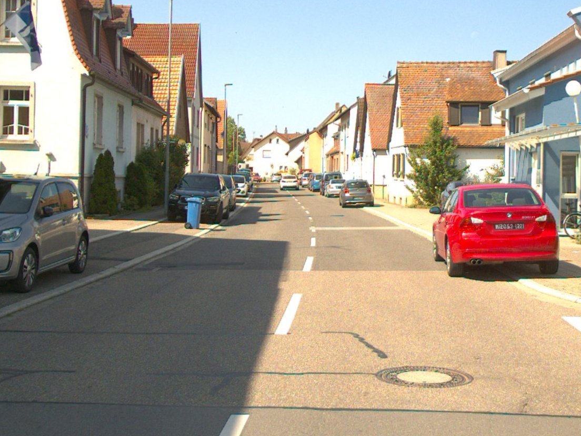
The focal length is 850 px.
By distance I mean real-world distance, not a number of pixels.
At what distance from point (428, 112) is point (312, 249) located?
2778 centimetres

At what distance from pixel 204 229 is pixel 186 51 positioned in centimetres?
3719

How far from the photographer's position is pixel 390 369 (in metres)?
7.15

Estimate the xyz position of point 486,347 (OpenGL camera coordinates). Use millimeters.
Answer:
(1839, -1158, -7985)

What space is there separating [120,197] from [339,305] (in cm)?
2490

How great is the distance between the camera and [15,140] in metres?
27.7

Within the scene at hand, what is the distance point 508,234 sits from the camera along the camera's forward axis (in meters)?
12.9

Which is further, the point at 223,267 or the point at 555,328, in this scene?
the point at 223,267

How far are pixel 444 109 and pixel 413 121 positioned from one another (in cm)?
180

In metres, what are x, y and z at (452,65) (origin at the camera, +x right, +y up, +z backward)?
(9.16, 8.25, -47.55)

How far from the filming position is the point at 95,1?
29.5 meters

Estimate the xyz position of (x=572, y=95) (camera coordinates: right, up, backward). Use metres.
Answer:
(6.51, 2.70, -19.31)

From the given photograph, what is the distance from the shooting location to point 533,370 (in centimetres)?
705

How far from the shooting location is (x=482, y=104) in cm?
4475

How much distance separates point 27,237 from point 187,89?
143ft

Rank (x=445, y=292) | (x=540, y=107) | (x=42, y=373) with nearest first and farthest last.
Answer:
(x=42, y=373), (x=445, y=292), (x=540, y=107)

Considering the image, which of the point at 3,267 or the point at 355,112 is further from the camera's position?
the point at 355,112

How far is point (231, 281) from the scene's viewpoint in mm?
13265

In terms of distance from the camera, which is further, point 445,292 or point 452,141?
point 452,141

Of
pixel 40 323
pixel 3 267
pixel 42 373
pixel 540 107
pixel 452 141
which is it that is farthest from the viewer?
pixel 452 141

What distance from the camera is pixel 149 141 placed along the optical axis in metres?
41.8

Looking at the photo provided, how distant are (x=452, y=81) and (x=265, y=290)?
1454 inches

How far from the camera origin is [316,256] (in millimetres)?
18144
